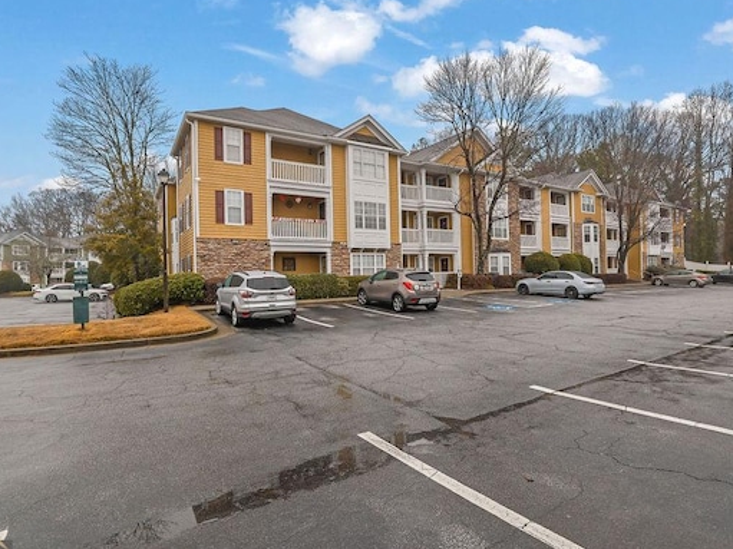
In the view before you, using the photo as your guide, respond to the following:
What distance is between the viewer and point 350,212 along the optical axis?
24445 mm

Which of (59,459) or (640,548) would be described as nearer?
(640,548)

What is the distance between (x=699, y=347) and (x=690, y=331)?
251 centimetres

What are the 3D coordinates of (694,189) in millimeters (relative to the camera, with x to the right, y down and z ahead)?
(39432, -10203, 49247)

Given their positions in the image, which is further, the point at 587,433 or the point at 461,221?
the point at 461,221

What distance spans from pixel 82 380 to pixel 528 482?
23.1ft

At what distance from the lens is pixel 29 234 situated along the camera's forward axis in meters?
66.1

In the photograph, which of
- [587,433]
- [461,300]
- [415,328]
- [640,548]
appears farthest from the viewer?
[461,300]

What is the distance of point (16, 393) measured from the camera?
21.3 feet

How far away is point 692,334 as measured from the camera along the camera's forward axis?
418 inches

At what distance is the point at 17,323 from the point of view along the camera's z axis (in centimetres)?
1732

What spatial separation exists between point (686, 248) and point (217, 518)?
67.4 m

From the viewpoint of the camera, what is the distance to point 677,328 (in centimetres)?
1159

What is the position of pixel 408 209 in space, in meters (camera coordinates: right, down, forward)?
(2.88, -4.45, 28.72)

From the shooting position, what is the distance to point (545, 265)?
109 ft

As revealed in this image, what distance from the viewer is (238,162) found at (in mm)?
21372

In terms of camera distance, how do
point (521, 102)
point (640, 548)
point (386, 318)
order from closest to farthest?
point (640, 548) < point (386, 318) < point (521, 102)

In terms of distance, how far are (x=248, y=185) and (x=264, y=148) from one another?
2.21 m

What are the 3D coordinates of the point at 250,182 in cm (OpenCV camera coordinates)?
(-589, -471, 2169)

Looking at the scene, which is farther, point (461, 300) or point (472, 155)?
point (472, 155)

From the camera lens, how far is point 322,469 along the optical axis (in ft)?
12.4

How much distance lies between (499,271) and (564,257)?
776 centimetres

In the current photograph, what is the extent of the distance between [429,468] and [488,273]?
2837 centimetres
